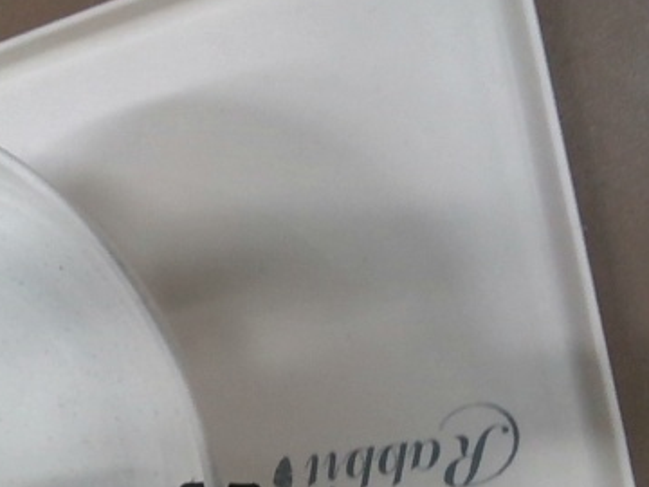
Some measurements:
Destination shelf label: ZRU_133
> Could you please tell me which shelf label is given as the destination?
ZRU_133
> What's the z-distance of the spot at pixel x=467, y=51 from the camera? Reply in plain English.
About 21.6 cm.
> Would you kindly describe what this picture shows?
A white, tray-like object with raised edges and dark upside-down lettering lies on a brownish surface, with part of a pale round object at the left.
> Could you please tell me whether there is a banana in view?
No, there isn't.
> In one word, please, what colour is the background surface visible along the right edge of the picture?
Brown
